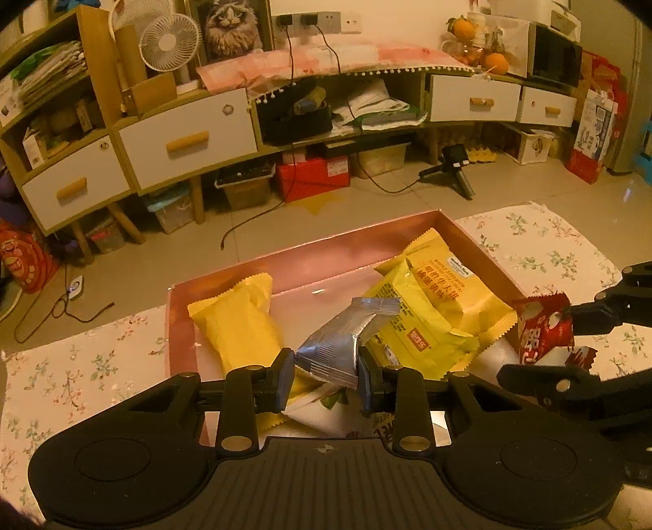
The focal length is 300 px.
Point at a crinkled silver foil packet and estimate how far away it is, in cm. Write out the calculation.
Position in the image: (346, 338)
Edge pixels: (320, 380), (366, 297)
Size in pixels = sqrt((366 - 320)^2 + (380 - 297)^2) = 95 px
True size ≈ 4.9 cm
Distance = focal length * true size / size in pixels = 300 * 4.9 / 95 = 15.5 cm
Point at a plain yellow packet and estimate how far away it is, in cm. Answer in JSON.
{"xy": [241, 326], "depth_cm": 19.1}
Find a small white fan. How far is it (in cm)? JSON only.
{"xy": [169, 43], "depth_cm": 56.1}
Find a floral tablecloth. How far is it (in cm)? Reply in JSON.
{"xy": [82, 367], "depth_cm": 22.2}
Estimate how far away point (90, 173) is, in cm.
62.6
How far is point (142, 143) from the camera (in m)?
0.644
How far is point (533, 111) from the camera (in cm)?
90.2
